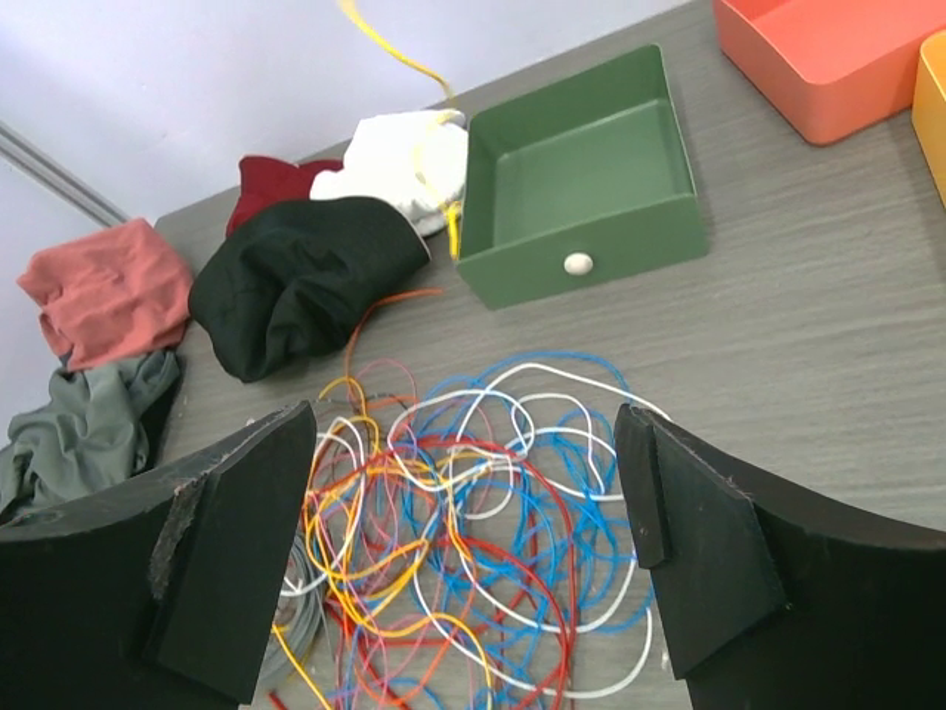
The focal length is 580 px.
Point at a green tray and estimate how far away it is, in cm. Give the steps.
Pixel: (577, 166)
Edges: (465, 204), (684, 149)
Apparent span = √((684 - 465)² + (204 - 149)²) = 226 px
Physical span ≈ 19.3 cm
Depth = focal length × physical span / apparent span = 580 × 19.3 / 226 = 49.5 cm
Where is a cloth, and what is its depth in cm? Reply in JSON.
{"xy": [110, 289], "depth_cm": 68.2}
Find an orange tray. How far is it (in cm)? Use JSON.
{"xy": [838, 48], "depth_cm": 46.8}
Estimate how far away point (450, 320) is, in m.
0.52
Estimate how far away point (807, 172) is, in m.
0.43
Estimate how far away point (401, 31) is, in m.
0.64
